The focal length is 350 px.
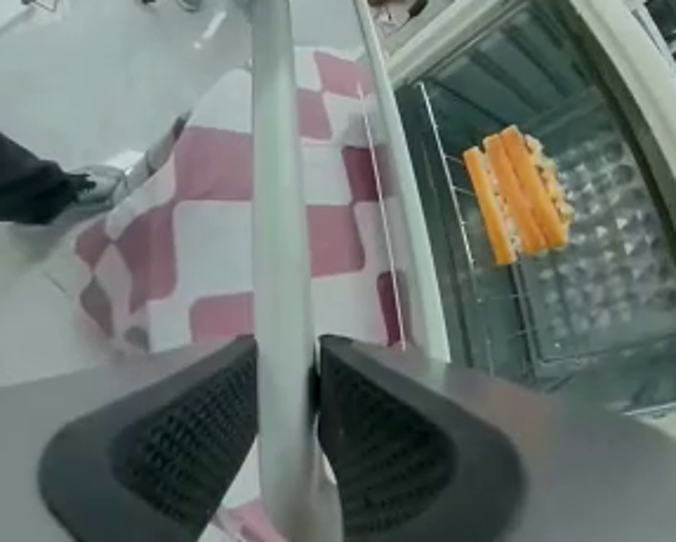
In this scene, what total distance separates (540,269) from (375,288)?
24.9 cm

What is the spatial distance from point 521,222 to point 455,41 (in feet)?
0.563

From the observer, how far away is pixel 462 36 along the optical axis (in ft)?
0.870

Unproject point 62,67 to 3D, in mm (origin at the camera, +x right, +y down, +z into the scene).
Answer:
(-780, -527, 697)

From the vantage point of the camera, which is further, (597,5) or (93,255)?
(93,255)

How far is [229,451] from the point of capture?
95 millimetres

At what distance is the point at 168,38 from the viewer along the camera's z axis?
3.044ft

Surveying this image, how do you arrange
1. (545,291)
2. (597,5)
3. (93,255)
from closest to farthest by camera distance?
(597,5) → (93,255) → (545,291)

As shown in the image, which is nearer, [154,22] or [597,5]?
[597,5]

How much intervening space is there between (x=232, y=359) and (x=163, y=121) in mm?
1042

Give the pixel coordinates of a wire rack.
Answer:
(585, 253)

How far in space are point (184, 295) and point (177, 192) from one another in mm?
71

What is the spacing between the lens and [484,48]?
277mm

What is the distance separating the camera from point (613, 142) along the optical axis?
1.183 feet

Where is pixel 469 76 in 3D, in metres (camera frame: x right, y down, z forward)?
(0.141, -0.189, 0.316)

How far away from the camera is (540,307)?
0.436 meters

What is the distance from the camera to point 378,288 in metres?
0.333

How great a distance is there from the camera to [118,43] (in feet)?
2.664
